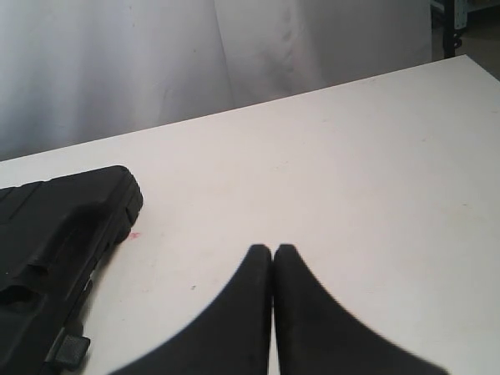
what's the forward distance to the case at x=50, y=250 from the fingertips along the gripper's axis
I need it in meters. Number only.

0.254

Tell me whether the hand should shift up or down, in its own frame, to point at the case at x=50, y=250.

down

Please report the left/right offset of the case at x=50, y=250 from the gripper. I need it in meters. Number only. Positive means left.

+0.206

